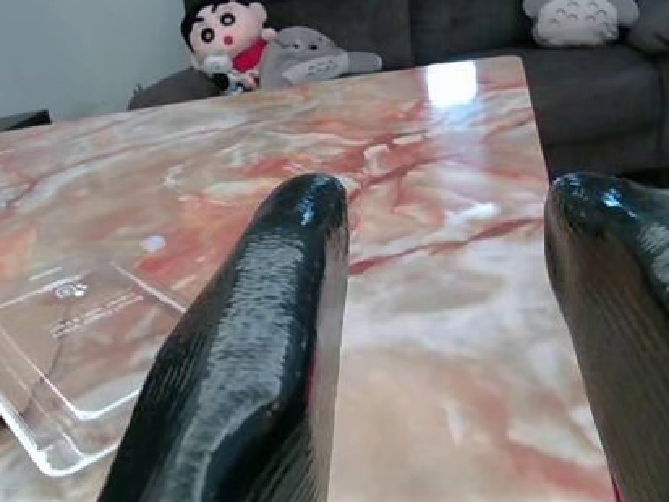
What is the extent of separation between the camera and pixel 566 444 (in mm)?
242

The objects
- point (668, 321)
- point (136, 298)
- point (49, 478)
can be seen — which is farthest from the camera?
point (136, 298)

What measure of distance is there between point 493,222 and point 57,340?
270 millimetres

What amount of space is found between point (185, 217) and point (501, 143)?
0.867 ft

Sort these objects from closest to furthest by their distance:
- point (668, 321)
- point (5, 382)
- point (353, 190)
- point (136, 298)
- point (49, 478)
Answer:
point (668, 321) → point (49, 478) → point (5, 382) → point (136, 298) → point (353, 190)

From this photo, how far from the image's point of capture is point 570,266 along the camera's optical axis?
8.8 cm

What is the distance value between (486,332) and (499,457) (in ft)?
0.260

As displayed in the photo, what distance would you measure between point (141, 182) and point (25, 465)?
0.381 meters

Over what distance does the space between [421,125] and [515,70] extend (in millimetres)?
198

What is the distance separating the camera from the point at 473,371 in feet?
0.949

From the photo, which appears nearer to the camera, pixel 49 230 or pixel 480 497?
pixel 480 497

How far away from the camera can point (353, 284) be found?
37.6cm

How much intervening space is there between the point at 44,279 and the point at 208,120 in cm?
39.4

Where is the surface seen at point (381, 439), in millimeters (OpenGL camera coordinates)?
(19, -75, -264)

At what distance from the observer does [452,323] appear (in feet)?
1.064

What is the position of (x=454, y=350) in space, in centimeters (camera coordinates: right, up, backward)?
(5.5, -4.6, -30.5)

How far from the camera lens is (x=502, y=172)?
0.482 metres

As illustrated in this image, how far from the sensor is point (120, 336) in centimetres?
37.5

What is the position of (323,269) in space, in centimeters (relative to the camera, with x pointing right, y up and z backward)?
(-0.1, -0.2, -6.9)

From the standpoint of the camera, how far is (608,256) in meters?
0.074

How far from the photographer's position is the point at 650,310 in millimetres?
64

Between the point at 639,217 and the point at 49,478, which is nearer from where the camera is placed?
the point at 639,217

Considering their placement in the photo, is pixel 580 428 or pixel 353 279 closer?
pixel 580 428
